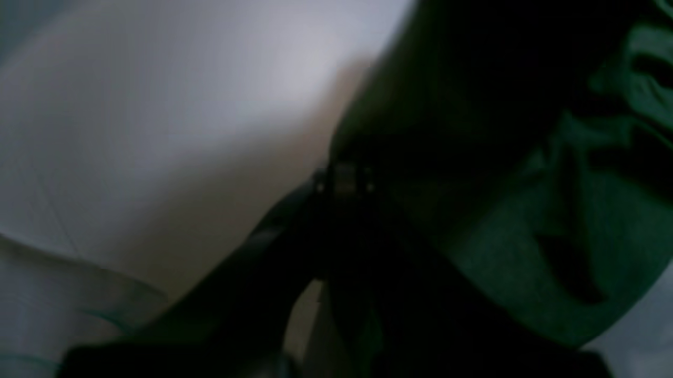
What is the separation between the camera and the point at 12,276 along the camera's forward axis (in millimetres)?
145

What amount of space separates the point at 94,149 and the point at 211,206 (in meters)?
0.076

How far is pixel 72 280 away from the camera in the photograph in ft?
0.479

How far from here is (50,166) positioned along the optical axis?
0.158m

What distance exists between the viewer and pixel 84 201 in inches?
6.09

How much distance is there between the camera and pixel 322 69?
0.590 ft

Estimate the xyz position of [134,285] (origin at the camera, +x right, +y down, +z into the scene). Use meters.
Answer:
(-0.108, 0.049, 0.147)

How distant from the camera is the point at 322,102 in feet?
0.572

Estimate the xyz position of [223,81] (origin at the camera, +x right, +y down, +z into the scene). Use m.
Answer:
(-0.073, -0.068, 0.175)

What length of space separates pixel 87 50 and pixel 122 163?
0.081m

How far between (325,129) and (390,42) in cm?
7.4

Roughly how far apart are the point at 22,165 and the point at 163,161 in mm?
78

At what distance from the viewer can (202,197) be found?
15.9 centimetres

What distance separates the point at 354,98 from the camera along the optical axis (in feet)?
0.571

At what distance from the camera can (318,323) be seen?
0.146 meters

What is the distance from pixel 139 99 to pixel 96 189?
58mm

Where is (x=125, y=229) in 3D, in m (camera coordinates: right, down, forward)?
(-0.117, 0.020, 0.153)
